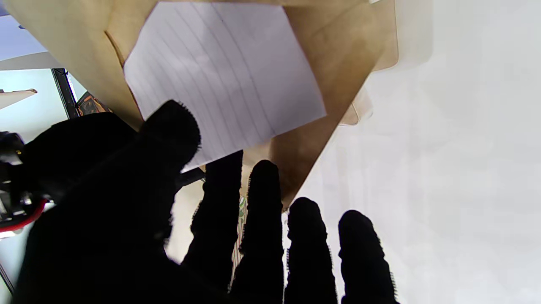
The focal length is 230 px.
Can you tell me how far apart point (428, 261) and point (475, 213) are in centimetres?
13.1

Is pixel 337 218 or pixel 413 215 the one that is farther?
pixel 337 218

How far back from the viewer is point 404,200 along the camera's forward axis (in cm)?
44.4

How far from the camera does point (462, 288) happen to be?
0.42 meters

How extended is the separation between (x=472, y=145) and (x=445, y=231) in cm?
16.3

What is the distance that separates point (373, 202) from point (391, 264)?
0.14 m

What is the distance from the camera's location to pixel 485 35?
323mm

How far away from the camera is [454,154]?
380 millimetres

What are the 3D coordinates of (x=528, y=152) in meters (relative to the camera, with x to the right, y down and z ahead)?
(0.387, -0.006, 0.327)

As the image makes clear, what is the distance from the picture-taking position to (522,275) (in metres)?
0.37

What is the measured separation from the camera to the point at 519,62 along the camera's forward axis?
310mm

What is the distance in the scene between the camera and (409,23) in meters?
0.37

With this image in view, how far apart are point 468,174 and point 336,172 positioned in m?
0.22

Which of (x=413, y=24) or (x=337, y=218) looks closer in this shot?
(x=413, y=24)

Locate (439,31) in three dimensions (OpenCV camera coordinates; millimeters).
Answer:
(274, -194, 352)

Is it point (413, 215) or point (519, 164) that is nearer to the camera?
point (519, 164)

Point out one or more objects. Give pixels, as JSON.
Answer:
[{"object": "brown envelope", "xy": [338, 63]}, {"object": "letter", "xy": [224, 72]}]

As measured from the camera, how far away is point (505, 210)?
1.176ft
